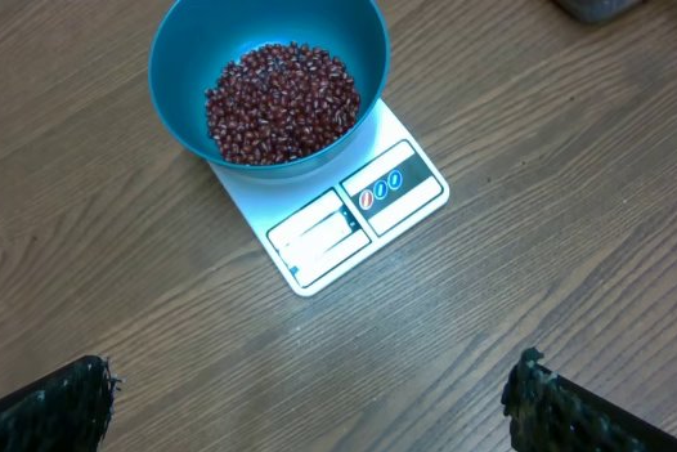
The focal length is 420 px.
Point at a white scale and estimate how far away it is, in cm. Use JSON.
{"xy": [326, 214], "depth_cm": 34.3}
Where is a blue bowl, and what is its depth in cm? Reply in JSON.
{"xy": [211, 30], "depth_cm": 33.3}
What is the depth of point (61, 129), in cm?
41.2
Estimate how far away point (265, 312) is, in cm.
34.9
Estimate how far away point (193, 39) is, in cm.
32.4
